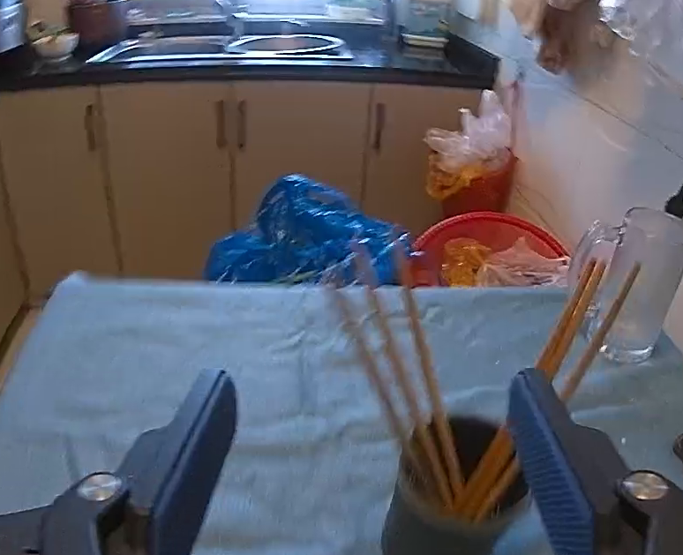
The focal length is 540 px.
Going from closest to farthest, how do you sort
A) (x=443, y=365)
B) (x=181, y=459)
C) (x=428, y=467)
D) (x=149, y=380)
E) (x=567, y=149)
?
(x=181, y=459) < (x=428, y=467) < (x=149, y=380) < (x=443, y=365) < (x=567, y=149)

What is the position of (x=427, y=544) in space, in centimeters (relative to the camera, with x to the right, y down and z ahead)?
(4.8, 15.6, 28.6)

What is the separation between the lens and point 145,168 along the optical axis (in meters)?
1.415

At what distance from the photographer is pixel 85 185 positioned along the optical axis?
1423mm

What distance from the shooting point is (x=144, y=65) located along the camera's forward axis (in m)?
1.282

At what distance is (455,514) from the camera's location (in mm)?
306

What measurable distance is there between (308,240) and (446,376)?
1.574ft

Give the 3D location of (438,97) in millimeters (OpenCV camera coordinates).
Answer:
(258, -484, 1391)

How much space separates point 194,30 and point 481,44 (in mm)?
966

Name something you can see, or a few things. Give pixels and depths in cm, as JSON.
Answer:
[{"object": "blue bag", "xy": [300, 224], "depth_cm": 94.1}, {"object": "blue-grey cloth", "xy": [256, 356], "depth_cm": 50.8}, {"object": "red basin", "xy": [488, 235], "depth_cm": 102.2}, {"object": "dark grey cup", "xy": [450, 542], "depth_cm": 27.6}]

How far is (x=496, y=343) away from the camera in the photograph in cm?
54.6

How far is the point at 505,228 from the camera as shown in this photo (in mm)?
1008

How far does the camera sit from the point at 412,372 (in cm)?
50.9

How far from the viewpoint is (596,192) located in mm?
917

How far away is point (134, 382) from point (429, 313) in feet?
1.027

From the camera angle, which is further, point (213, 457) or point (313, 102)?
point (313, 102)

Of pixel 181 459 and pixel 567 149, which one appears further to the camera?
pixel 567 149

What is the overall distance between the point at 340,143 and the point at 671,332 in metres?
0.988
